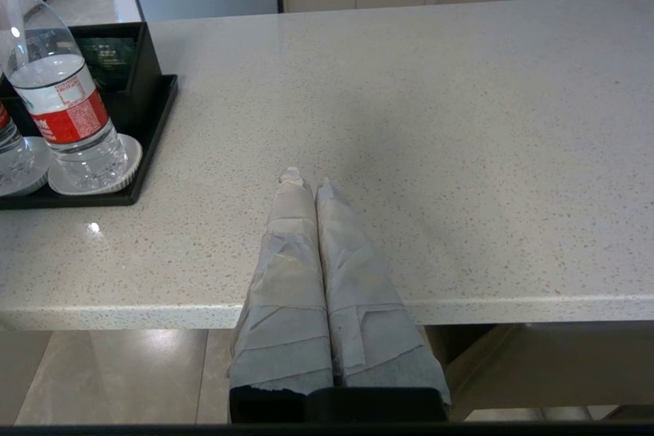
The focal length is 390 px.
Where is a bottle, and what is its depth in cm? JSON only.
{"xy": [31, 40], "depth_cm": 31.8}
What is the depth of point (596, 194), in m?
0.38
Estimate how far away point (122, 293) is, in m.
0.35
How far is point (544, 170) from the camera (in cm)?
41.1
